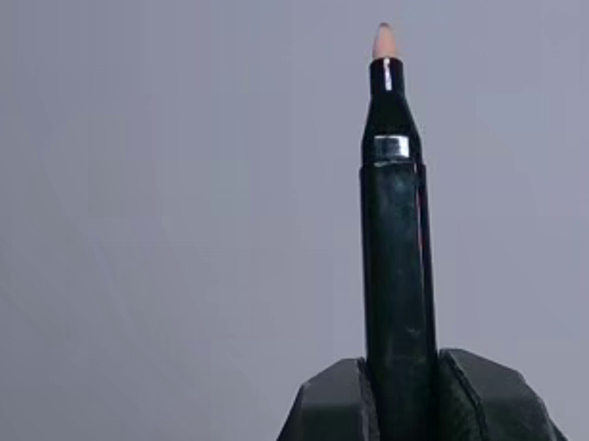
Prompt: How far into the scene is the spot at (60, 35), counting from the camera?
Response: 77.2cm

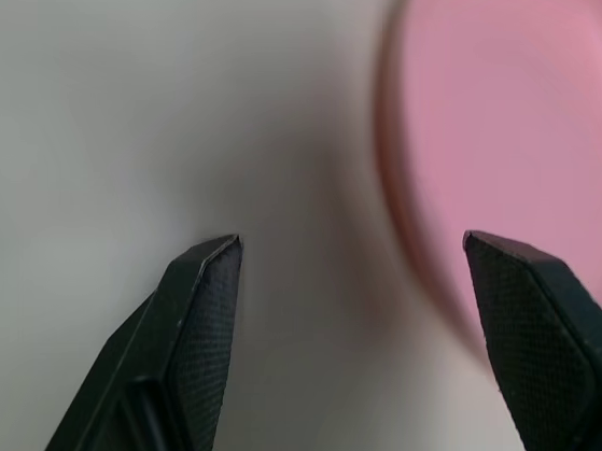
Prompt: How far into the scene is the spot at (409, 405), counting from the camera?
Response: 12.5cm

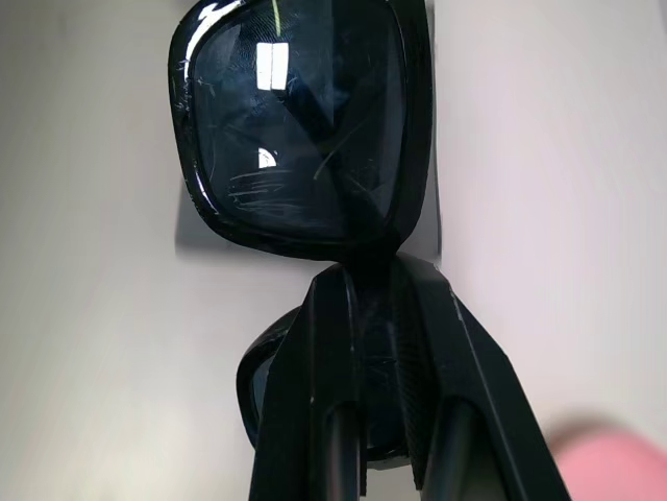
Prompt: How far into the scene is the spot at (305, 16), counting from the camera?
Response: 8.7cm

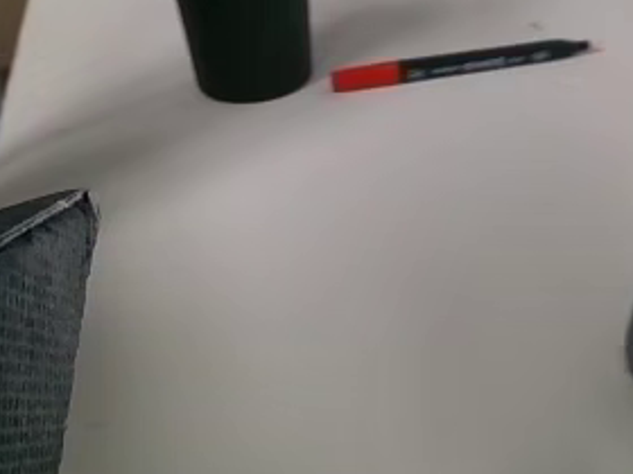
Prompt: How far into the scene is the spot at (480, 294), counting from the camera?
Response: 28.2cm

